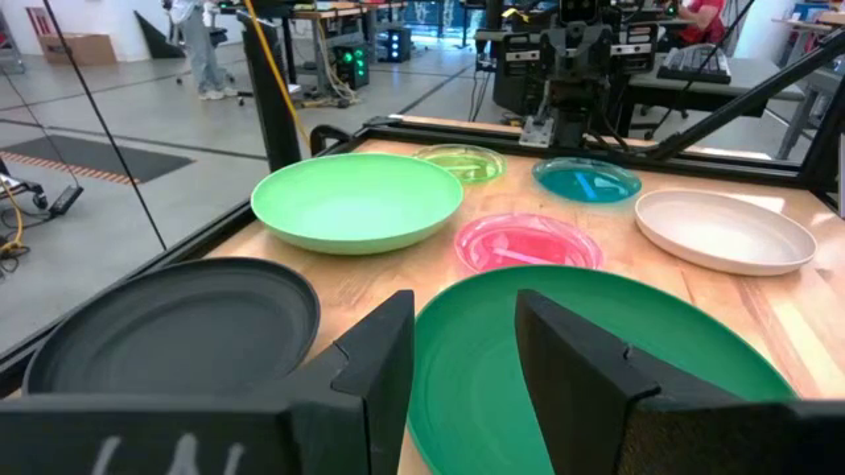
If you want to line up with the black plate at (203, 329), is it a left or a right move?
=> left
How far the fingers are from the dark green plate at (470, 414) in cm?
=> 21.0
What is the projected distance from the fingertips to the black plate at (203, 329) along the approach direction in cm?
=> 21.9
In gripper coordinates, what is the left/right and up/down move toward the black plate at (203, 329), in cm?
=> 20.1 left, 13.9 down
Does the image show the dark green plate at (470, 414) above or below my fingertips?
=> below
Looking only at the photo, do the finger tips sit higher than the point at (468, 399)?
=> yes
